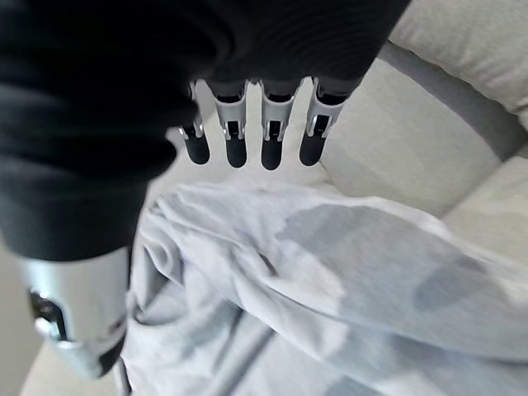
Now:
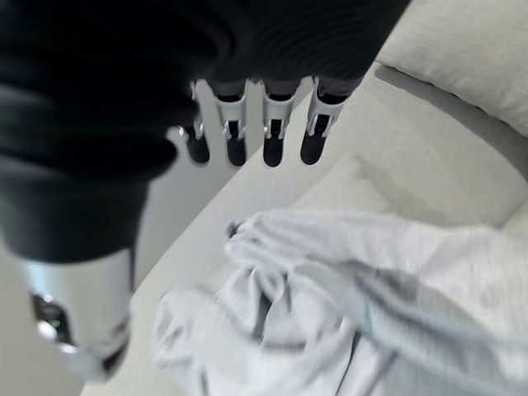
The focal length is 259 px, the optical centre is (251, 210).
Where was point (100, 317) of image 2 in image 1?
on the gripper
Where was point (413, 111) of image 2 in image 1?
[371, 73]
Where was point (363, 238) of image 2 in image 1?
[247, 210]
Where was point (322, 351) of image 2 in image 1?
[195, 323]
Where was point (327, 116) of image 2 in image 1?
on the gripper
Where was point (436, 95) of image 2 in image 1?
[397, 53]
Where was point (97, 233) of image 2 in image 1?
on the gripper
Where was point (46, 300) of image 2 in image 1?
on the gripper
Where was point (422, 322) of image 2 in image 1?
[282, 295]
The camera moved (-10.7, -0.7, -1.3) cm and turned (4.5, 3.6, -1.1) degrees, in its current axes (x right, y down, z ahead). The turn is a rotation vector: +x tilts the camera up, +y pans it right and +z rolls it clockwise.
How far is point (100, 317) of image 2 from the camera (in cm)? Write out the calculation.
Same point in image 1: it moves with the camera, so can't triangulate
Depth ≈ 6.5 cm
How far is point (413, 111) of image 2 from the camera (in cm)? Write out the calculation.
Same point in image 1: (371, 73)
Lens distortion: small
Corrected for the turn = (371, 73) rotated by (-4.5, -3.6, 1.1) degrees = (350, 103)
Parallax in x = 350 − 413 = -63 px
Pixels from centre = 350 − 251 = 99 px
Depth = (focal length × move right − pixels from centre × move ahead) ÷ parallax = (259 × (-10.7) − 99 × (-1.3)) ÷ (-63) = (-2771.3 − (-128.7)) ÷ (-63) = -2642.6 ÷ (-63) = 41.9 cm
